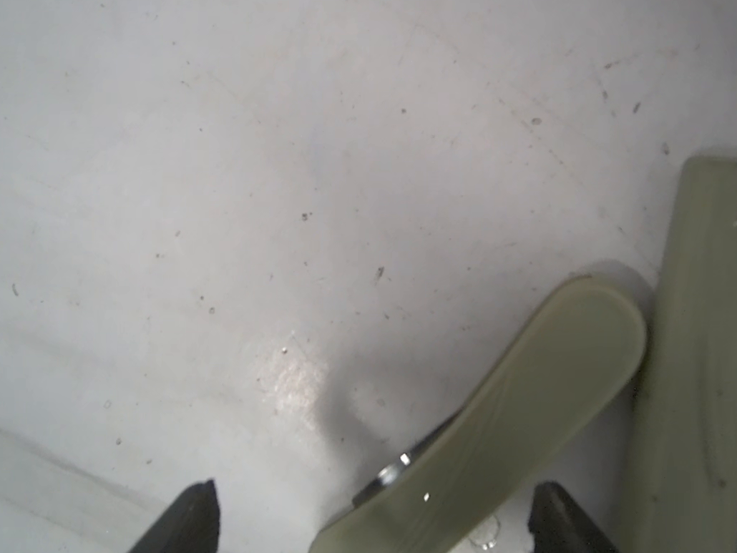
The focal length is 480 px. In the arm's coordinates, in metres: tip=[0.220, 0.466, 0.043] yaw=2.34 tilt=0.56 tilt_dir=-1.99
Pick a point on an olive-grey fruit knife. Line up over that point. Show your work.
Olive-grey fruit knife: at (479, 453)
Going straight down, the gripper lands at: (397, 467)
Error right in the picture ≈ 0.019 m
Error up in the picture ≈ 0.005 m
Picture right, in the arm's axes = (cos(yaw), sin(yaw)) = (cos(2.34), sin(2.34)) = (-0.696, 0.718)
Picture up, in the arm's axes = (-sin(yaw), cos(yaw)) = (-0.718, -0.696)
Move = error right · picture right + error up · picture up = 0.019 · (-0.696, 0.718) + 0.005 · (-0.718, -0.696) = (-0.017, 0.010) m
Goal = tip + move = (0.220, 0.466) + (-0.017, 0.010) = (0.203, 0.476) m
Length of the move = √((-0.017)² + 0.010²) = 0.01972 m
Lined up to begin with (within 0.02 m)? 0.01972 < 0.02, so yes
